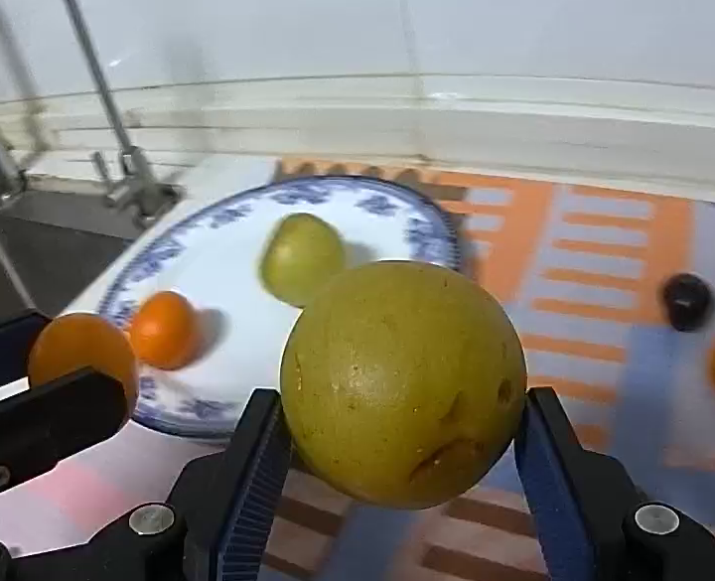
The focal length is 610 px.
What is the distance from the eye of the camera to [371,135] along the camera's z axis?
44.5cm

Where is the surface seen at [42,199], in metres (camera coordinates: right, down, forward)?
(-0.344, -0.092, 0.597)

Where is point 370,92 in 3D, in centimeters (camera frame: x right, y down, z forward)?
(0.9, -14.6, 43.7)

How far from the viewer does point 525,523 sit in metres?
0.21

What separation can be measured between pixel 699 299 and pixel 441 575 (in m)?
0.17

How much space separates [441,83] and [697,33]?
0.587 ft

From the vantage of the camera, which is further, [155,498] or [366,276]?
[155,498]

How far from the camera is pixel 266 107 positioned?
47.7 cm

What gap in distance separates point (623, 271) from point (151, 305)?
0.821 ft

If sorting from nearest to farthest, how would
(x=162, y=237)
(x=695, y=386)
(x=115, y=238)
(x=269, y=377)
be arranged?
(x=695, y=386) < (x=269, y=377) < (x=162, y=237) < (x=115, y=238)

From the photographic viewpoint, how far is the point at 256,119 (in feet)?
1.60

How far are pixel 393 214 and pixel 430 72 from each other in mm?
112

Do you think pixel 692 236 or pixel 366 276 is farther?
pixel 692 236

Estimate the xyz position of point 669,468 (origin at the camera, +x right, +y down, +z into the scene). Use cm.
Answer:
(12.2, 7.3, 21.3)

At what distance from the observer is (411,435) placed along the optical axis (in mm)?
102

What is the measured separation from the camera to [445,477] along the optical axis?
0.11 m

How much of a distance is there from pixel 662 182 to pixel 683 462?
0.677 feet

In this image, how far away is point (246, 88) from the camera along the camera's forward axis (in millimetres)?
491

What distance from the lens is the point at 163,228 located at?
452 millimetres

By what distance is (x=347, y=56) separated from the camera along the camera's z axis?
1.398 ft

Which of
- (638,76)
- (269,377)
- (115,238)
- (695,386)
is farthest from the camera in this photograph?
(115,238)

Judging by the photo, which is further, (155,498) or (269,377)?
(269,377)

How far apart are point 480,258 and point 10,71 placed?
0.64 meters
